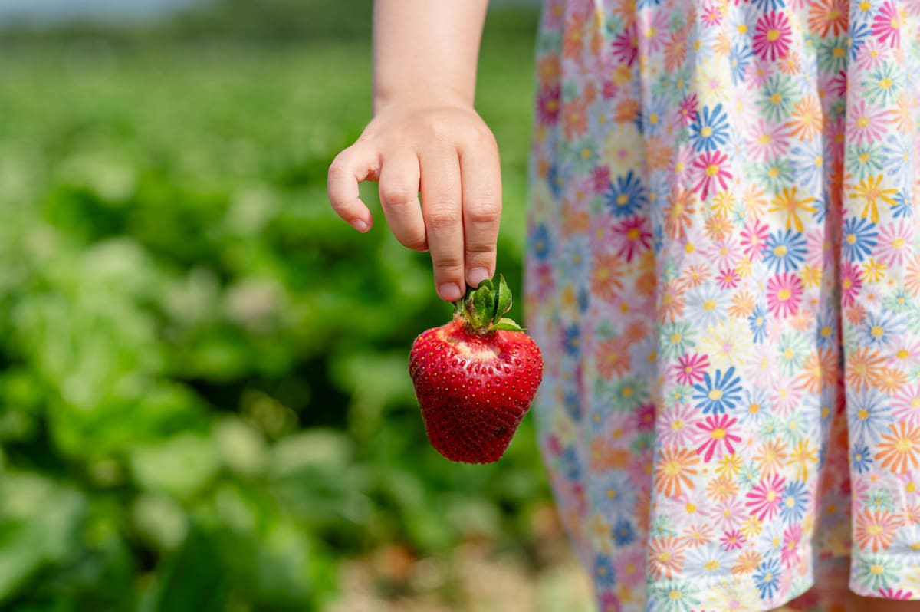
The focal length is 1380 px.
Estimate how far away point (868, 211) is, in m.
0.512
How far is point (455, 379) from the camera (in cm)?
48.5
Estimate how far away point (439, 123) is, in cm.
50.1
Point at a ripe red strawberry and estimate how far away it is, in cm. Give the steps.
Location: (474, 376)
Edge pixels: (461, 461), (489, 281)
Apparent size = sqrt((489 - 461)^2 + (461 - 281)^2) = 182 px
Real size: about 6.5 cm
Distance from the camera = focal length * real size / apparent size = 1380 * 6.5 / 182 = 49.3 cm
